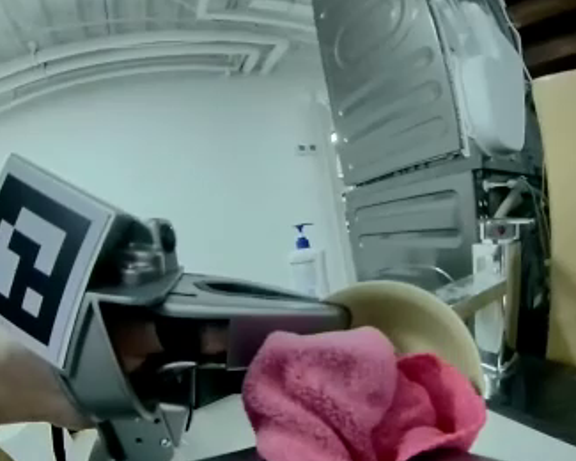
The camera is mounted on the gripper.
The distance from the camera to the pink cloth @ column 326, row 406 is 71 mm.
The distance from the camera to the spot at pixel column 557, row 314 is 199 mm.
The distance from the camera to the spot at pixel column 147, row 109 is 2125 mm.
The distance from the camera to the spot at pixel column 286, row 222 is 2396 mm.
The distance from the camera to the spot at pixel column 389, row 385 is 76 mm.
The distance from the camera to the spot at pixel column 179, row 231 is 2120 mm.
